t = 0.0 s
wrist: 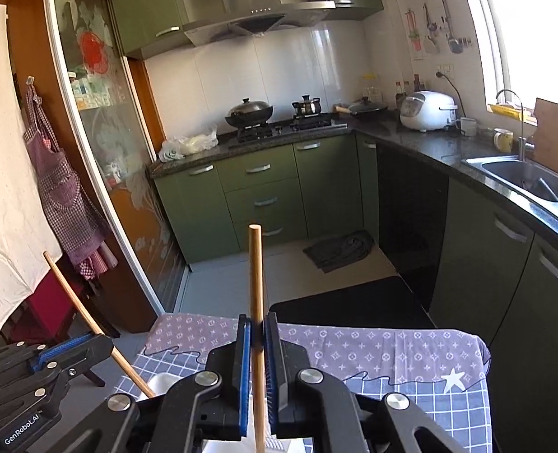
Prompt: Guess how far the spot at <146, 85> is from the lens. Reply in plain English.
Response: 1.71 m from the camera.

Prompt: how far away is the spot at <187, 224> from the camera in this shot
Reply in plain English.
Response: Around 1.75 m.

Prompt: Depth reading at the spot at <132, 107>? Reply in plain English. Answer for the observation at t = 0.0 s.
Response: The depth is 1.49 m.

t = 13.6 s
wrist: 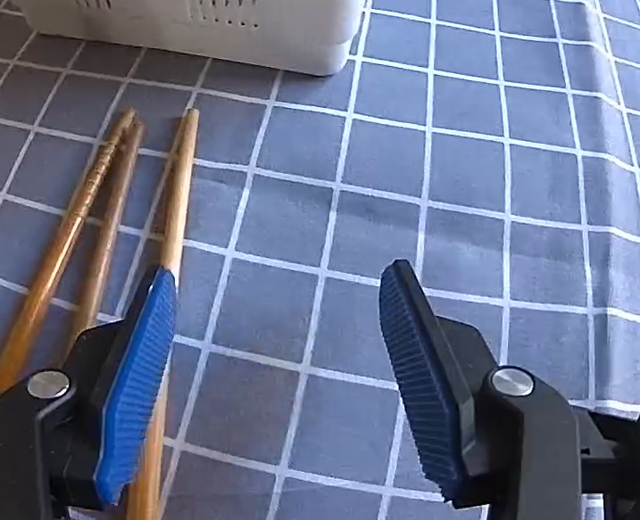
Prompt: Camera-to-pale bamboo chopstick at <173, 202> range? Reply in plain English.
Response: Roughly 0.15 m.

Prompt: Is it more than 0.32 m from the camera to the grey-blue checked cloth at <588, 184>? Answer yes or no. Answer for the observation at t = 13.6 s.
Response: No

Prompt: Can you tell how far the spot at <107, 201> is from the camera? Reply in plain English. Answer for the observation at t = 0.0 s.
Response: Looks like 1.03 m.

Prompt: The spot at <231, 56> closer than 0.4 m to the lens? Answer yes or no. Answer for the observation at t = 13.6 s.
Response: Yes

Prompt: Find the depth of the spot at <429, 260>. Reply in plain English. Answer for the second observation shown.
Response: 0.15 m.

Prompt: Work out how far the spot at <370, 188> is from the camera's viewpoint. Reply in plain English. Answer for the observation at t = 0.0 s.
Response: Roughly 1.61 m.

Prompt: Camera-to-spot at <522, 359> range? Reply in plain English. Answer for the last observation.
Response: The spot at <522, 359> sits about 0.14 m away.

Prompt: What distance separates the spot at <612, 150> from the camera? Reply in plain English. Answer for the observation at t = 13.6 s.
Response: Roughly 0.17 m from the viewpoint.

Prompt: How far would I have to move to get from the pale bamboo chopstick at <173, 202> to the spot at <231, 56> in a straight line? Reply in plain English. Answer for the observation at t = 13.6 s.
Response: Around 0.06 m.

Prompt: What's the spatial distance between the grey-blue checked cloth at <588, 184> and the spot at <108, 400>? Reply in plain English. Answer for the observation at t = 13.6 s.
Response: That's roughly 0.15 m.

